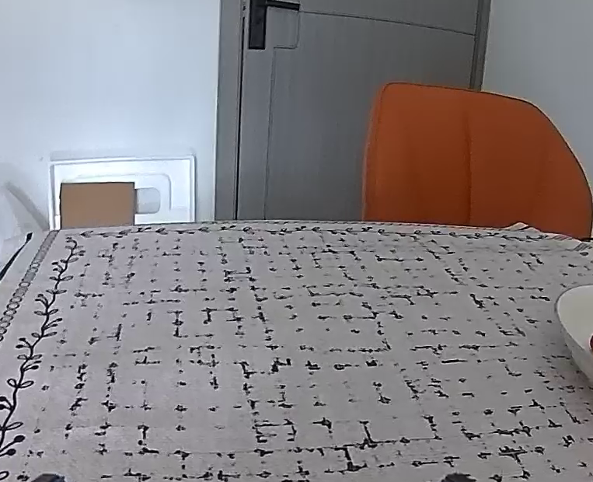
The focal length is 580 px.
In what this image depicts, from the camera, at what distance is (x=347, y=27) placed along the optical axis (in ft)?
5.767

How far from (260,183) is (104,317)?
4.817ft

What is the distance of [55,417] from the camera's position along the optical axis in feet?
1.024

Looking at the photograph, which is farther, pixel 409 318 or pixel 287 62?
pixel 287 62

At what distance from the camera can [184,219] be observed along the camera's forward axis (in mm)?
1841

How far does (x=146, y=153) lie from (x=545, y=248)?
1395 mm

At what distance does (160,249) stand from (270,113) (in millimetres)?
1307

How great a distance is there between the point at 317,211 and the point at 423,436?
5.369ft

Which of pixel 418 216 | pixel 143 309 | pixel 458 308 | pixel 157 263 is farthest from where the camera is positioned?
pixel 418 216

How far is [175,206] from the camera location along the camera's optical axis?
1832 millimetres

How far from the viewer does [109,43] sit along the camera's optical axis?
5.385 feet

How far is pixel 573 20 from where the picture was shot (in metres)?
1.381

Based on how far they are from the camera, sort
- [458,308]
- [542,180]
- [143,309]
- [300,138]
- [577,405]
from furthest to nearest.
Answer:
[300,138] > [542,180] > [458,308] > [143,309] > [577,405]

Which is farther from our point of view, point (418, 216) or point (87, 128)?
point (87, 128)

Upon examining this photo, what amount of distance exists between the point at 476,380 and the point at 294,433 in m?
0.147

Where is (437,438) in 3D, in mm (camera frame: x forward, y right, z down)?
(328, 87, 117)

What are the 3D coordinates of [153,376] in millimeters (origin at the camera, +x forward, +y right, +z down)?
(356, -92, 86)

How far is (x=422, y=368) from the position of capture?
40.1 cm

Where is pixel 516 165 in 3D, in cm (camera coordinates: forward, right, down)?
(99.7, 39.7, -14.7)

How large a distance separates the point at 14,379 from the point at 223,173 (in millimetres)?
1536

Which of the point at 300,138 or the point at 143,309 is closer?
the point at 143,309

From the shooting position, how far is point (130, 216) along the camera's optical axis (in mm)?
1766

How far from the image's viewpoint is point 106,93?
1693mm
